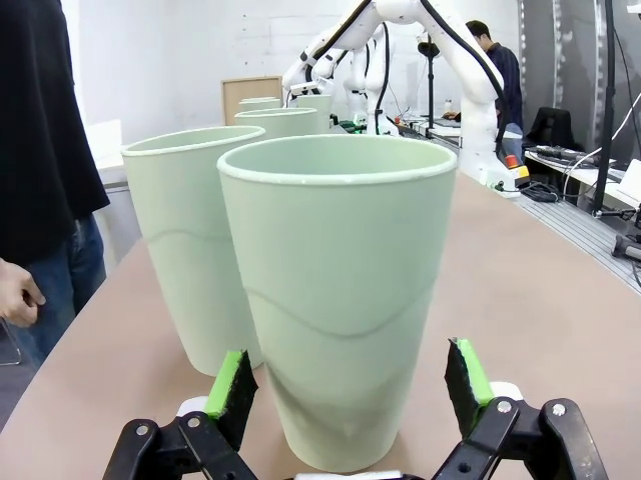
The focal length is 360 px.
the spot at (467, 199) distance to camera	23.1 inches
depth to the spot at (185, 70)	122.0 inches
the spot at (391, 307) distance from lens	4.6 inches
